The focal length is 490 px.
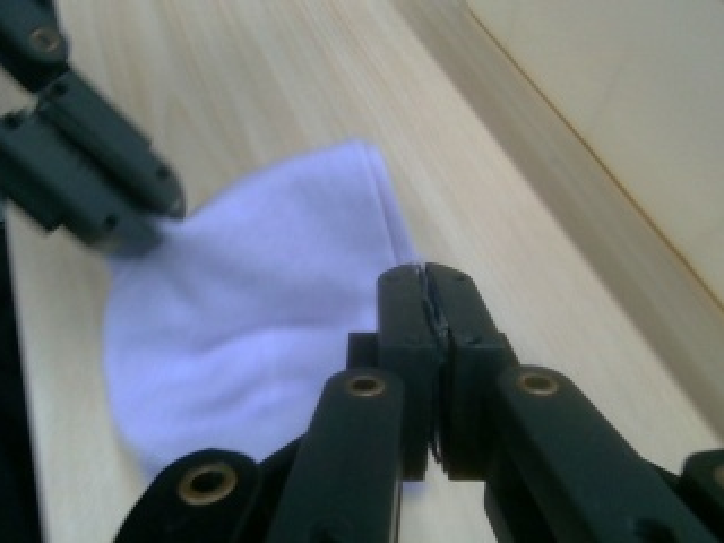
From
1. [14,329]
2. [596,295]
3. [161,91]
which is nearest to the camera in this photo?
[596,295]

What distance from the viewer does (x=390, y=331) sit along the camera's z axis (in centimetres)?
7.3

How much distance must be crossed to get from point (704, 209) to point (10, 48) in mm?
188

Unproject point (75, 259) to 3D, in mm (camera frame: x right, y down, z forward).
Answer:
(-96, -4, 167)

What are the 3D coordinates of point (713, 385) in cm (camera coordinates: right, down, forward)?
(10.8, 3.5, 14.7)

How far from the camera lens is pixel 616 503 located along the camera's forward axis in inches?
1.80

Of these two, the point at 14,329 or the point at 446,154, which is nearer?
the point at 446,154

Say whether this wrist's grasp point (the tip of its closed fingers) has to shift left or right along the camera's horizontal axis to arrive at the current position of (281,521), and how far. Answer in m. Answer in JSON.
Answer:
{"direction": "left", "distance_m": 0.020}

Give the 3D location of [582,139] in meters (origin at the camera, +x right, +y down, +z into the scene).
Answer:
(0.086, -0.051, 0.188)

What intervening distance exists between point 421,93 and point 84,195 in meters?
0.141

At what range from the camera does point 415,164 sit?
18.7 centimetres

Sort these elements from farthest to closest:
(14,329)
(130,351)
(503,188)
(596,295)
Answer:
(14,329), (503,188), (596,295), (130,351)

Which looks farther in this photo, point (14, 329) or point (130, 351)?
point (14, 329)

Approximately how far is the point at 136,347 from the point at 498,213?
0.412ft

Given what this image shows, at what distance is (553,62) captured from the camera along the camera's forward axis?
0.607ft

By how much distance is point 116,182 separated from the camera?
11.8 cm

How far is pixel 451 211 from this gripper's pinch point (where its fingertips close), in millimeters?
74

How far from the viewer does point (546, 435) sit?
56 millimetres

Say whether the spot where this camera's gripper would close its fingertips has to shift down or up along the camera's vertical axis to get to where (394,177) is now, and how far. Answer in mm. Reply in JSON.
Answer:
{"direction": "up", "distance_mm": 42}

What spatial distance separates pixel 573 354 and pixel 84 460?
14.6 cm

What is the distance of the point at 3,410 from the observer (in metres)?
0.244

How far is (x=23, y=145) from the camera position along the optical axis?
4.09 inches

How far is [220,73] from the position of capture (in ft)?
0.685

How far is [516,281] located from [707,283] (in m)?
0.062

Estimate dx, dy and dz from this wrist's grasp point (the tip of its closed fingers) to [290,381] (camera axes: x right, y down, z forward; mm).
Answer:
(-28, 19, 2)

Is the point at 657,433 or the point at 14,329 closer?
the point at 657,433

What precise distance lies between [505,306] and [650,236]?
0.203 feet
